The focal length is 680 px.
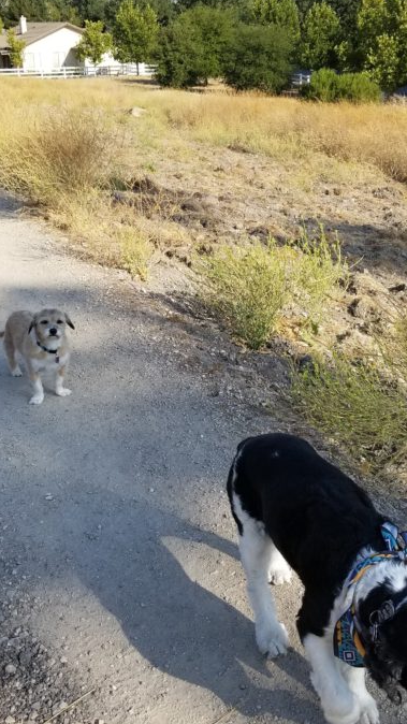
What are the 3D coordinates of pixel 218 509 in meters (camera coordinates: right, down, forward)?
(0.09, 0.85, 3.97)

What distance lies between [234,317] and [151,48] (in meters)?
58.0

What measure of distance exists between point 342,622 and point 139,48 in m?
62.4

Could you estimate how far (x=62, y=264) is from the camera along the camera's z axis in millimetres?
7823

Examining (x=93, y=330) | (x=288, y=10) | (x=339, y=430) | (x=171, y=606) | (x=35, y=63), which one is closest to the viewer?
(x=171, y=606)

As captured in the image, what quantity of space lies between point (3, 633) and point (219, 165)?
14254mm

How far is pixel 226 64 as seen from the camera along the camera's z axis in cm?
3954

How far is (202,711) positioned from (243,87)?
3969 cm

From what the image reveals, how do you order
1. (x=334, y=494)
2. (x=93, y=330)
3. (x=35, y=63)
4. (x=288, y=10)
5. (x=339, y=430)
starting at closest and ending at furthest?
(x=334, y=494) → (x=339, y=430) → (x=93, y=330) → (x=288, y=10) → (x=35, y=63)

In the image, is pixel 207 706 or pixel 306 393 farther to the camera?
pixel 306 393

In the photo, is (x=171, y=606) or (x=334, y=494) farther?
(x=171, y=606)

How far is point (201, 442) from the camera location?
4.58 metres

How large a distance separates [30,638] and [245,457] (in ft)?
4.09

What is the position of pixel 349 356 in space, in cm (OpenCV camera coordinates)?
(127, -5, 596)

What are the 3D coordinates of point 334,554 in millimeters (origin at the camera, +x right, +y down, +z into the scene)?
(466, 684, 2448)

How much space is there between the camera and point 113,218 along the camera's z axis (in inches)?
376

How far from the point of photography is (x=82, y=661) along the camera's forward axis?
297 centimetres

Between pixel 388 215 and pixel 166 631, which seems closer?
pixel 166 631

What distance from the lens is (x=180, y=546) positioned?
144 inches

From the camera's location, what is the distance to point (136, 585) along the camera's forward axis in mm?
3382

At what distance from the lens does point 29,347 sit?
16.0ft

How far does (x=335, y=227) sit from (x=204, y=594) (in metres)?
8.78

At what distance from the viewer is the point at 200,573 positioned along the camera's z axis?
11.4ft
